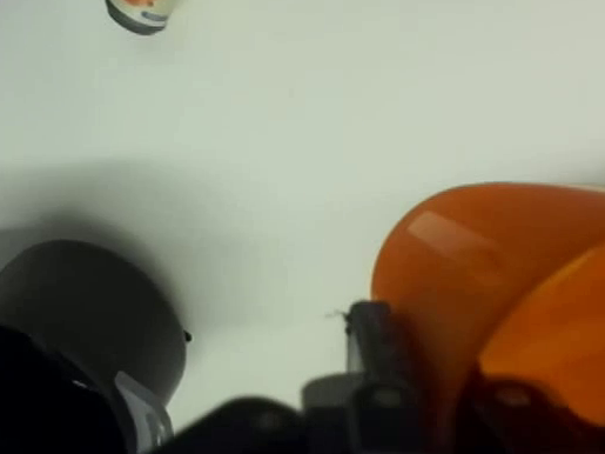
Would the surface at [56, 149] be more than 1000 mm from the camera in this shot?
No.

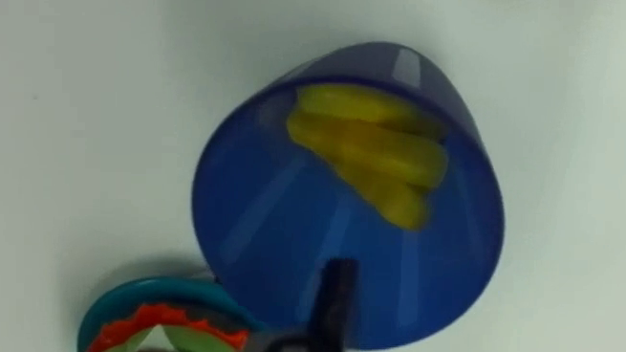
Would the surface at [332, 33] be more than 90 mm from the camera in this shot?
Yes.

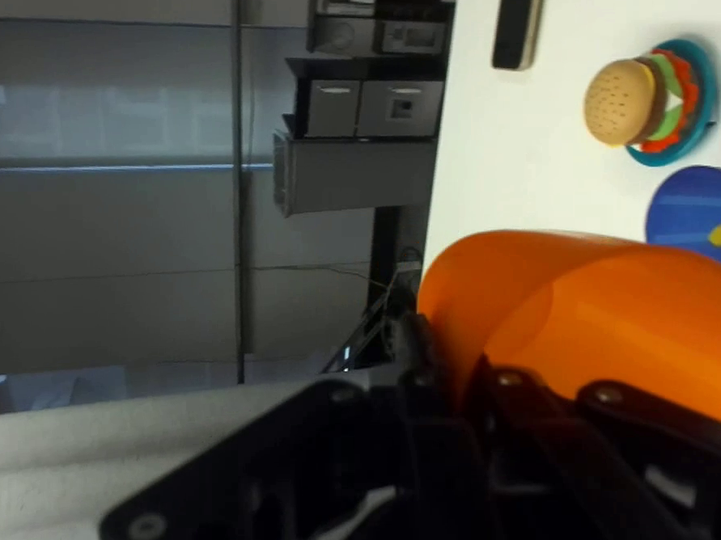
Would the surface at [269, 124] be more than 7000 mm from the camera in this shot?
No.

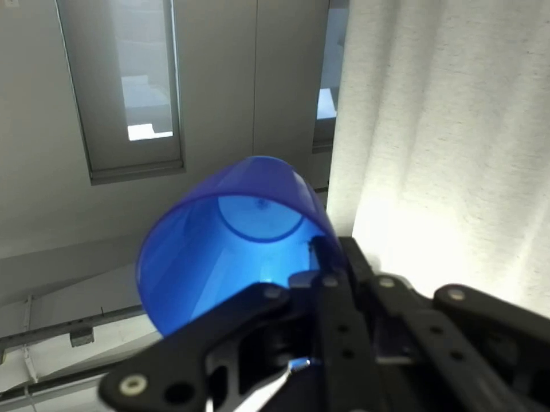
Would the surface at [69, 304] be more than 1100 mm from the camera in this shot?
Yes.

